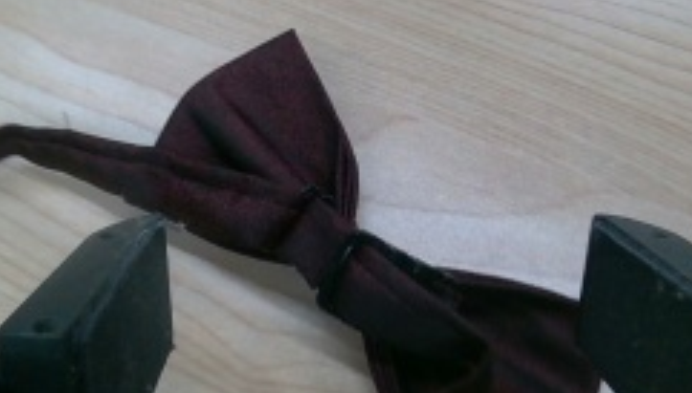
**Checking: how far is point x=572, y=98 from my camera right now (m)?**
approx. 0.167 meters

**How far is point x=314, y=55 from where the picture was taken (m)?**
approx. 0.174 meters

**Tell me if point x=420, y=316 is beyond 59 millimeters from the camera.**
yes

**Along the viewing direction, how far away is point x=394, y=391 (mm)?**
approx. 135 millimeters

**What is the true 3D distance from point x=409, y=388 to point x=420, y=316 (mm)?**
approx. 21 millimeters

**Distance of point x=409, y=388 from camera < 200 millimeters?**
yes

